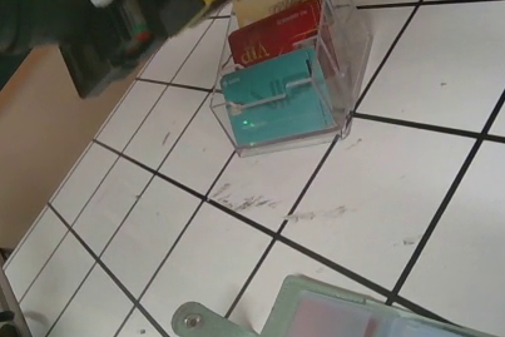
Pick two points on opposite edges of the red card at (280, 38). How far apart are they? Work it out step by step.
Physical span ≈ 3.1 cm
Edge pixels: (270, 16), (286, 52)
Span in pixels = √((286 - 270)² + (52 - 16)²) = 39 px
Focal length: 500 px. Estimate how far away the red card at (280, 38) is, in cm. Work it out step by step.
Depth = focal length × physical span / span in pixels = 500 × 3.1 / 39 = 39.7 cm
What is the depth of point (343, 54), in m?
0.347
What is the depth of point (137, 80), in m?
0.659
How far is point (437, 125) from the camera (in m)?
0.291
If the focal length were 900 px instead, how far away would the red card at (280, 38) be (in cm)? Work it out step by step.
Depth = focal length × physical span / span in pixels = 900 × 3.1 / 39 = 71.5 cm
